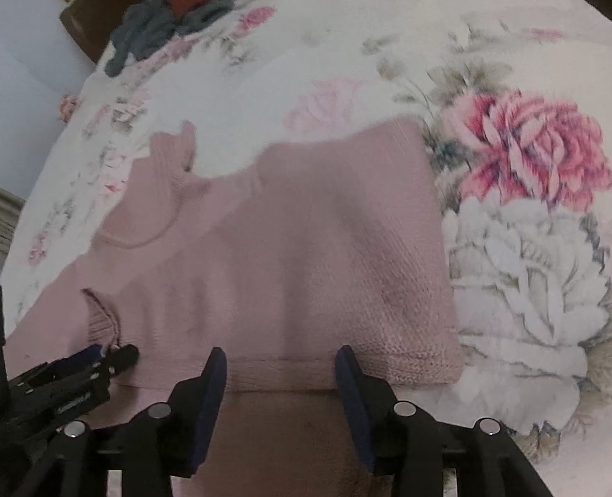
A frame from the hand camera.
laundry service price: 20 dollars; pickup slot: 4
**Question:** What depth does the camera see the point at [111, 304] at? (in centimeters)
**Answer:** 26.0

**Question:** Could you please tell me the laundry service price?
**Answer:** It is 20 dollars.

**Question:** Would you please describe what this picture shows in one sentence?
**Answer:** A black gripper is positioned over a partly folded, dusty pink knitted garment lying on a bedspread with a floral pattern.

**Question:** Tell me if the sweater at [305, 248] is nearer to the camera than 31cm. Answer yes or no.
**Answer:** yes

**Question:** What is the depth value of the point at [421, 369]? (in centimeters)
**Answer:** 10.5

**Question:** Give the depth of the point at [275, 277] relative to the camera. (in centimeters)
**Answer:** 17.7

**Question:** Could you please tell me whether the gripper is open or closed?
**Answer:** The gripper is open.

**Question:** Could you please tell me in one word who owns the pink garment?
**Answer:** Unknown

